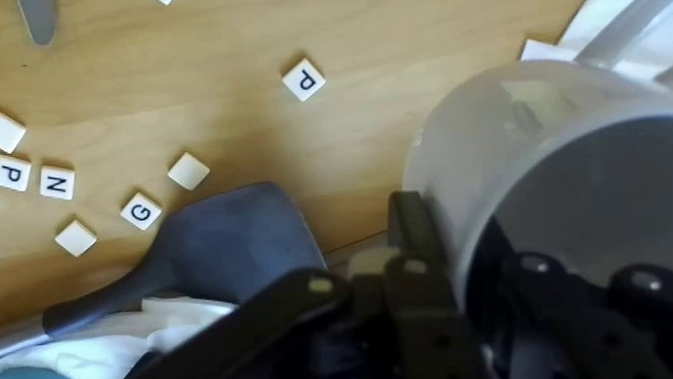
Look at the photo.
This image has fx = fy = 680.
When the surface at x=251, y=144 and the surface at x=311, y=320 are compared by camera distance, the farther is the surface at x=251, y=144.
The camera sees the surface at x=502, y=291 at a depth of 5 in.
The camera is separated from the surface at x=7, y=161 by 15 in.
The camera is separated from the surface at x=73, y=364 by 17 in.
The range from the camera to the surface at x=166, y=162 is 16 in.
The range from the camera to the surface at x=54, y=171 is 16 in.
